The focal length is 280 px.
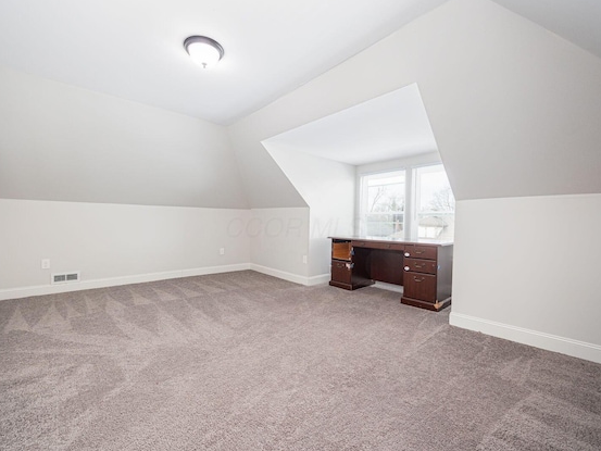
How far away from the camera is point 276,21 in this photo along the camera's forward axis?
1896 mm

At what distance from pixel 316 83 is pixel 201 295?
2.99 m

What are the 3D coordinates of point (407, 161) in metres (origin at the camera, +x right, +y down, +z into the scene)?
(1.68, -1.01, 4.46)

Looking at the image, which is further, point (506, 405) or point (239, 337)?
point (239, 337)

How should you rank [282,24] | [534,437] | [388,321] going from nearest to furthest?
[534,437], [282,24], [388,321]

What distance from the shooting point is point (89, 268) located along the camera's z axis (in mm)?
3979

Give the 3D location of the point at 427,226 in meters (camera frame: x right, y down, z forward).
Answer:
(1.94, 0.02, 4.32)

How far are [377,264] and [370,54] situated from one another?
2981 millimetres

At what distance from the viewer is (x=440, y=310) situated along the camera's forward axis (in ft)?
10.8

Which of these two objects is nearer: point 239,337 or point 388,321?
point 239,337

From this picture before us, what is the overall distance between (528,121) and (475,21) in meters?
0.84

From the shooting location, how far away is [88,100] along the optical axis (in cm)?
299

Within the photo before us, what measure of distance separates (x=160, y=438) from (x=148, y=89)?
10.1 feet

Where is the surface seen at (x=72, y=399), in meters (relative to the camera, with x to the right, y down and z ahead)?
(-1.31, 1.00, 1.56)

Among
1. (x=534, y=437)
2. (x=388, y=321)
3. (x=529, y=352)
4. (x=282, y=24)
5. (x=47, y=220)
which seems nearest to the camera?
(x=534, y=437)

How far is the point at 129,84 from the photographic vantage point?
109 inches

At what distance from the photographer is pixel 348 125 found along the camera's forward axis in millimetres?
3237

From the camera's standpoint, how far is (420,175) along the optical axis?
14.4ft

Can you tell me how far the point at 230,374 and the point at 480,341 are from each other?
2.14m

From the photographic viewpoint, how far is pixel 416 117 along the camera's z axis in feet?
9.64

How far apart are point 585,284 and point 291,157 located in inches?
136

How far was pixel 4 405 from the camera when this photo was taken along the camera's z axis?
1486 mm

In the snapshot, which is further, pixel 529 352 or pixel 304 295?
pixel 304 295
